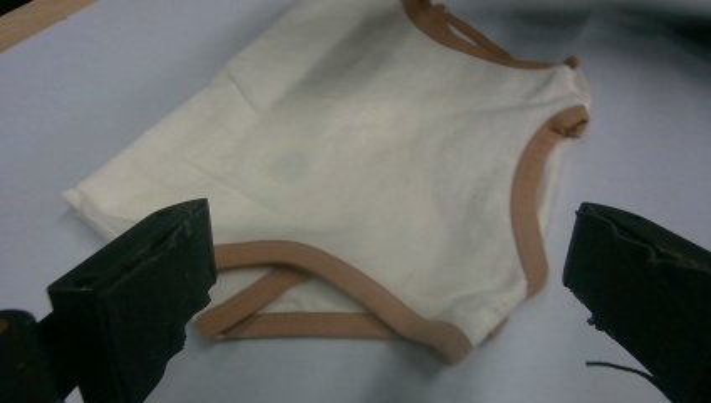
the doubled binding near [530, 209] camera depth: 7.4 in
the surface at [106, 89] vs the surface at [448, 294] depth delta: 3.2 in
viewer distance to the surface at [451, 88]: 9.6 in
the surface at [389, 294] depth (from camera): 6.4 in
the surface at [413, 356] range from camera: 5.9 in
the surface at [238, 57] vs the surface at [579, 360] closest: The surface at [579, 360]
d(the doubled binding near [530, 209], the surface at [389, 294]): 3.5 in
